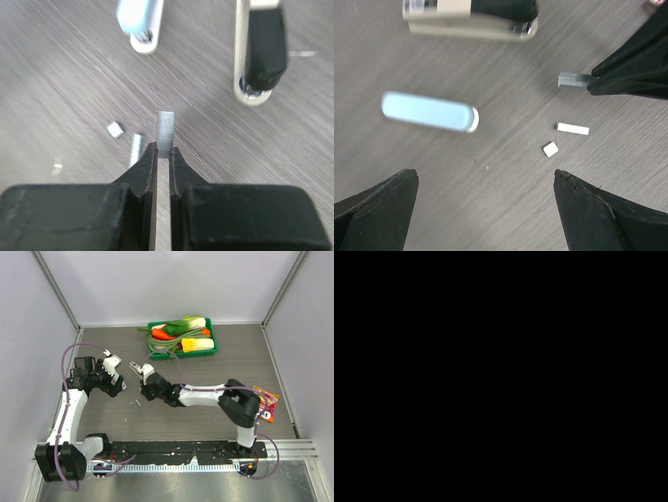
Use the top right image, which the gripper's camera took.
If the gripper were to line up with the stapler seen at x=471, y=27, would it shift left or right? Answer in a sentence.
Pretty sure it's left.
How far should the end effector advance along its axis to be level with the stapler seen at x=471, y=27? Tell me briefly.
The stapler seen at x=471, y=27: 8.2 in.
